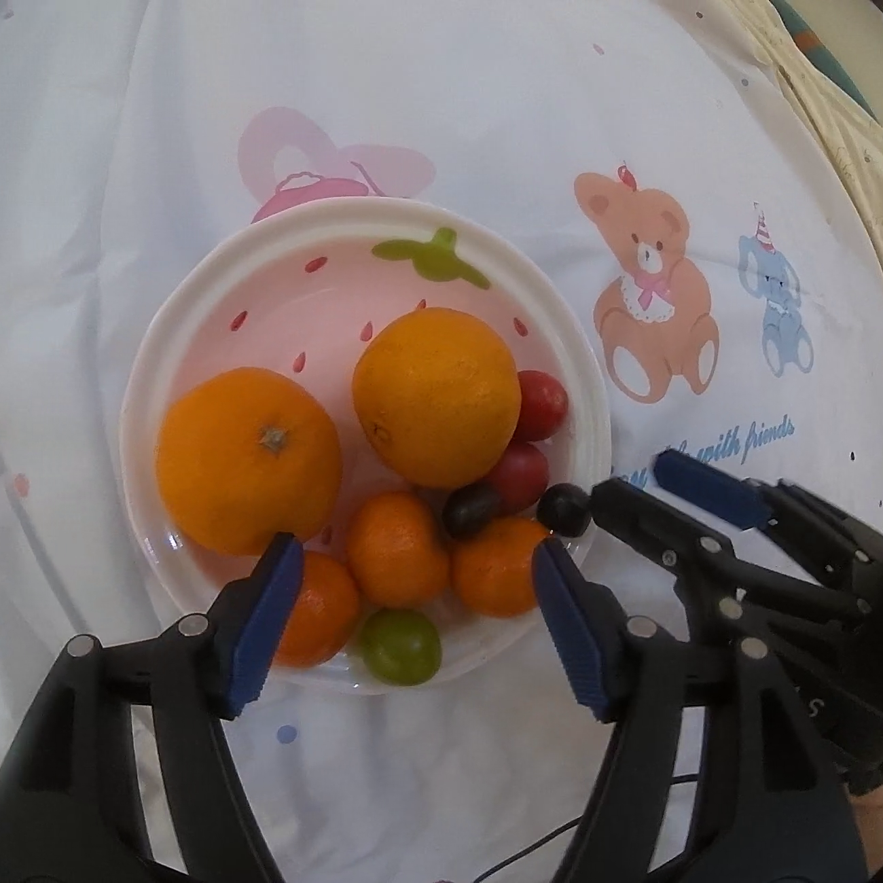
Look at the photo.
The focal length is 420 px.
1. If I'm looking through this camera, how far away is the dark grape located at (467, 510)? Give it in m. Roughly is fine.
About 0.15 m.
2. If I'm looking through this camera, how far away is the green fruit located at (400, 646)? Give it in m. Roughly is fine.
About 0.14 m.
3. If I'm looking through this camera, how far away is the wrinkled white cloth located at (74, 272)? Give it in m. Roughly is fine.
About 0.12 m.
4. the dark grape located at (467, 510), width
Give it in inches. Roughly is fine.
Probably around 1 in.
